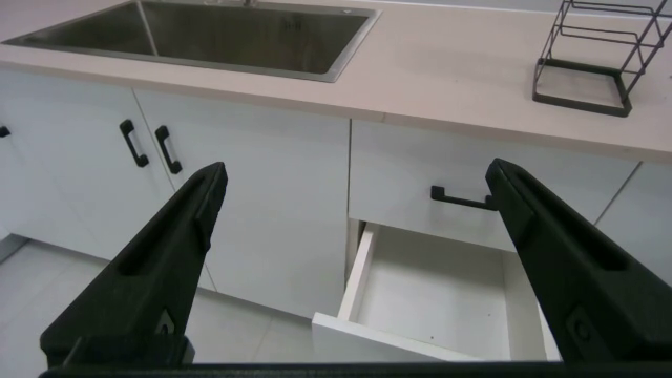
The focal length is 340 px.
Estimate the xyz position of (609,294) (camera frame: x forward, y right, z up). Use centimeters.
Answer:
(7.4, 5.9, -2.1)

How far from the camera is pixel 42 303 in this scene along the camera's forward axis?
107.8 centimetres

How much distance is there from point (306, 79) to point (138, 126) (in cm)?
33.8

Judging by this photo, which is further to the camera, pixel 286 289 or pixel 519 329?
pixel 286 289

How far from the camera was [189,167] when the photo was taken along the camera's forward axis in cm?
67.7

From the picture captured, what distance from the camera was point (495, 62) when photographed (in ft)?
1.995

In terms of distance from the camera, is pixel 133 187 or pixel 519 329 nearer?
pixel 519 329

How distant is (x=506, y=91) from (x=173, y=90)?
20.21 inches

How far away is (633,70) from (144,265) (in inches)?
30.83

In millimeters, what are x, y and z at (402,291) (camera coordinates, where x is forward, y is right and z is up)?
(728, 148, -199)

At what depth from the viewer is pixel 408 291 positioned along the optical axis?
72.8 centimetres

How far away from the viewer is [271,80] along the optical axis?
54.6cm

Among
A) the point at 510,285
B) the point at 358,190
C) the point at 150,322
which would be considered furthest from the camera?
the point at 510,285

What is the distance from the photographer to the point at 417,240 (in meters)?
0.812

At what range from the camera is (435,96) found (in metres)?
0.507

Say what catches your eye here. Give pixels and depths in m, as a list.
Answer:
- pulled-out drawer (352,278): 0.602 m

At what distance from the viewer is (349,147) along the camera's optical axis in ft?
1.784

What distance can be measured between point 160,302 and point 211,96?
19.97 inches
